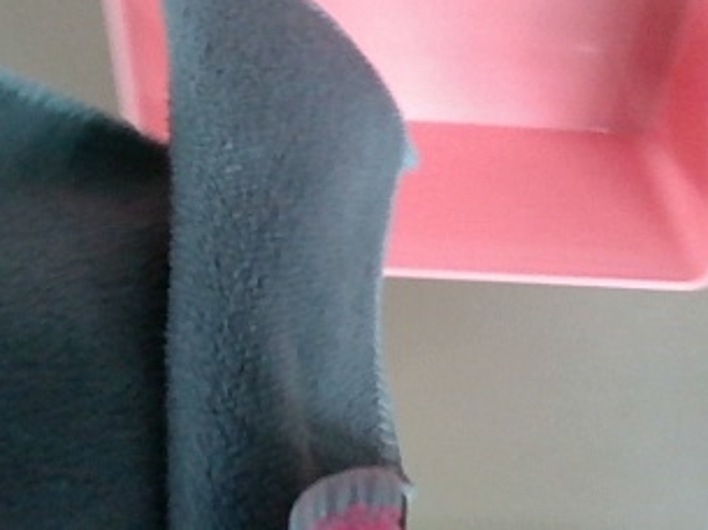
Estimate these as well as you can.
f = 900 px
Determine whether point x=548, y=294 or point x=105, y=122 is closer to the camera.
Point x=105, y=122.
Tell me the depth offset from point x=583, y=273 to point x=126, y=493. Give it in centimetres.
Approximately -20.7 centimeters.
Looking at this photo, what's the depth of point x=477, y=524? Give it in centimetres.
Approximately 70.1 centimeters.
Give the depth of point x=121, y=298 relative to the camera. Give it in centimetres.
Approximately 18.9 centimeters.
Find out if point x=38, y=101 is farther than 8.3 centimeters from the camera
Yes.
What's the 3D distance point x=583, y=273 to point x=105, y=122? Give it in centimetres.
Approximately 24.1 centimeters.
